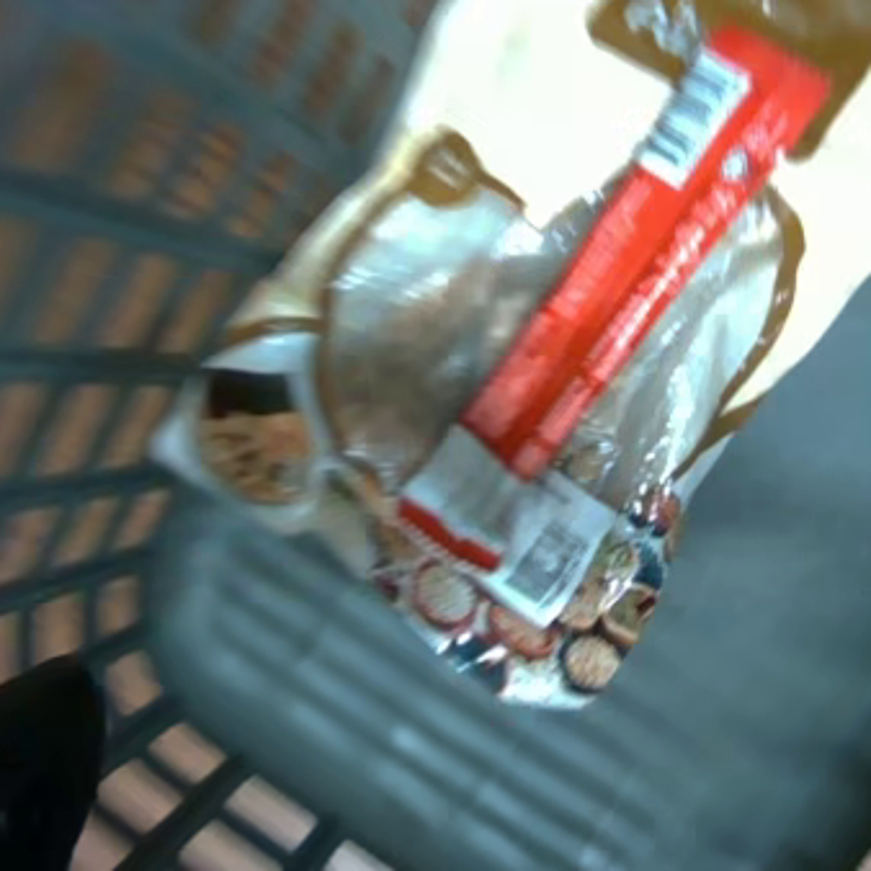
Question: Taking max over x of the image's centre point and the printed barcode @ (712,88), which would be picked, the centre or the object?
Answer: the object

Question: Judged from the camera's view, is the sentence 'the printed barcode is not on the gripper's left' false or true?
Answer: true

